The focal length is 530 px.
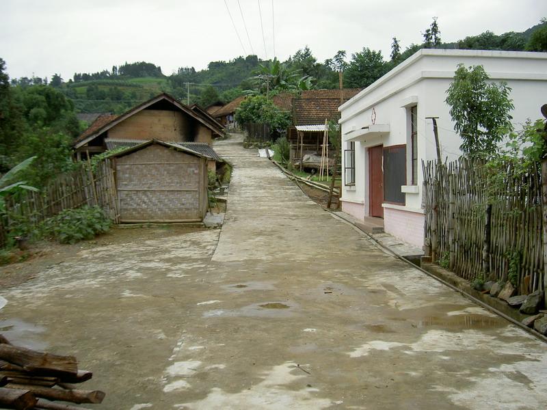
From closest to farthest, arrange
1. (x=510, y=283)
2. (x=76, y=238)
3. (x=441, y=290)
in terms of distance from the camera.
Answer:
(x=510, y=283) < (x=441, y=290) < (x=76, y=238)

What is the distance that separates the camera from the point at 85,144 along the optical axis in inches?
829

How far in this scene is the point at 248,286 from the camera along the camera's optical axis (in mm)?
7559

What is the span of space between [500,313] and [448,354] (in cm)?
164

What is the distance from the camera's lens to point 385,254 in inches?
402

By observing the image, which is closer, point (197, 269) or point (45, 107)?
point (197, 269)

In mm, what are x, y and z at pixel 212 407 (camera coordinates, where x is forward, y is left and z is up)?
(3629, 421, -1395)

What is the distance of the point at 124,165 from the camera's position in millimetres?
13945

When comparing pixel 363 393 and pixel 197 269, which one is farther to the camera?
pixel 197 269

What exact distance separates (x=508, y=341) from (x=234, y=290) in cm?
361

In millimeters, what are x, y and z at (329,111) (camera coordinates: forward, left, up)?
(30109, -3220, 5328)

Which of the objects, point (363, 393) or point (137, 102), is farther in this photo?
point (137, 102)

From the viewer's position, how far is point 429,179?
29.4ft

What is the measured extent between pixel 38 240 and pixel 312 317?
8.58 metres

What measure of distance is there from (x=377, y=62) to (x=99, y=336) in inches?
1823

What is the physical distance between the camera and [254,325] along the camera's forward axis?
5641 mm

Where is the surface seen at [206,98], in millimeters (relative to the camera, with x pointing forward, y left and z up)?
(60531, 7650, 12202)

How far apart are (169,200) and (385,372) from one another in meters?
10.7

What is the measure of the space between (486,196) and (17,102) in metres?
25.4

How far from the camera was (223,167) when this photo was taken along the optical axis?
2730 centimetres

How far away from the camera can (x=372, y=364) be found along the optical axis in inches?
174

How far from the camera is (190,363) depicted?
4535 mm

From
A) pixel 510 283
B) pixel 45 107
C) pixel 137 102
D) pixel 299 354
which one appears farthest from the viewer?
pixel 137 102
